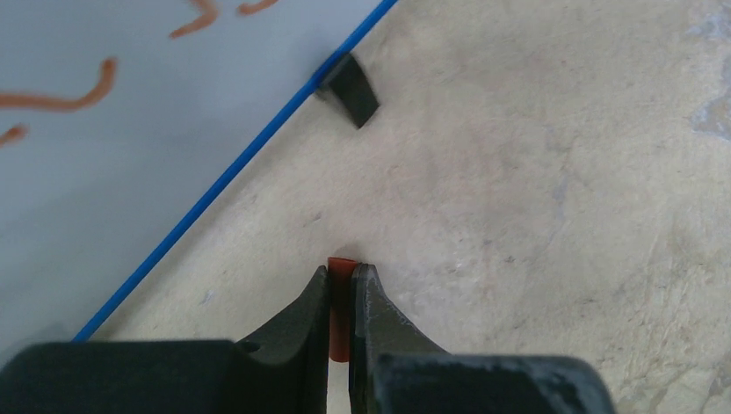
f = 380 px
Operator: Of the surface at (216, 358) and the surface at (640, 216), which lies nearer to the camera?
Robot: the surface at (216, 358)
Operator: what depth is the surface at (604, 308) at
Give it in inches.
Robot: 6.6 in
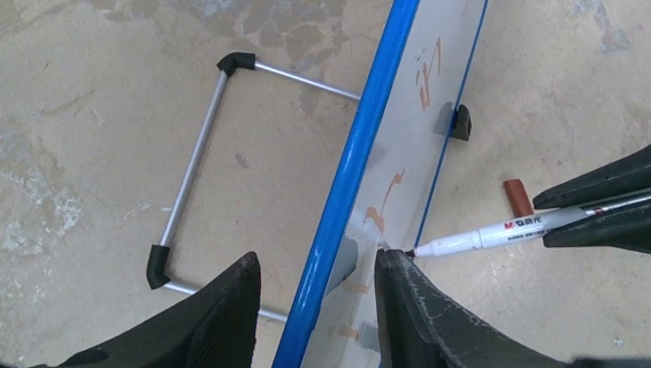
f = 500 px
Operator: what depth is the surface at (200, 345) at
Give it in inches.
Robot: 3.3 in
